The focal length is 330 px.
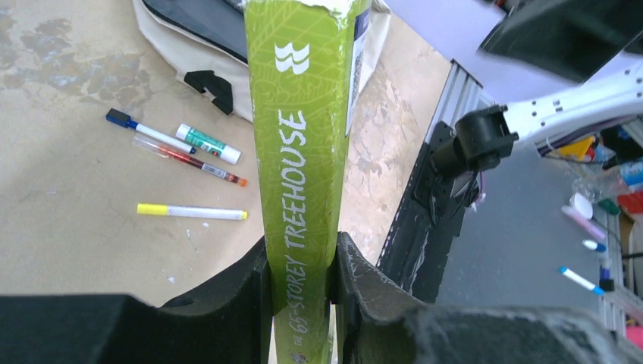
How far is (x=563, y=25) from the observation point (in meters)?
0.139

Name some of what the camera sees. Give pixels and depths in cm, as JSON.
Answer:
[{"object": "blue cap", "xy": [119, 117], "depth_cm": 38.0}, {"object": "yellow cap", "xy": [152, 209], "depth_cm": 36.4}, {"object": "green label", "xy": [208, 142], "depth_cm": 41.0}]

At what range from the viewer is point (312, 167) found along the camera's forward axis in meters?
0.084

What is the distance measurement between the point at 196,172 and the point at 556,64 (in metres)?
0.375

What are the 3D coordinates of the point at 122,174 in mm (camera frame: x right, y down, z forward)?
(-234, -13, 371)

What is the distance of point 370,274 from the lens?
3.73 inches

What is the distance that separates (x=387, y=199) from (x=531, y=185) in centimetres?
40.0

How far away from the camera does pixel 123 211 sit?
358 millimetres

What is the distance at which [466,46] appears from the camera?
28.41 inches

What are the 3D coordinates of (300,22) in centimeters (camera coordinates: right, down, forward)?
(-0.5, -3.3, 6.5)

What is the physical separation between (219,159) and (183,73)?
11.9 cm

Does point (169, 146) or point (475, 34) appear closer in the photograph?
point (169, 146)

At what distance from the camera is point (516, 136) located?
0.454 m

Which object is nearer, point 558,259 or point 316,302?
point 316,302

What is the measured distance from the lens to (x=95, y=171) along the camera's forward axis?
35.9cm

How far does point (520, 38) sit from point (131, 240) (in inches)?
15.15

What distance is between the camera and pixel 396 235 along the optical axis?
1.677 ft

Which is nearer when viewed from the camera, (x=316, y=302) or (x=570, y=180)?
(x=316, y=302)
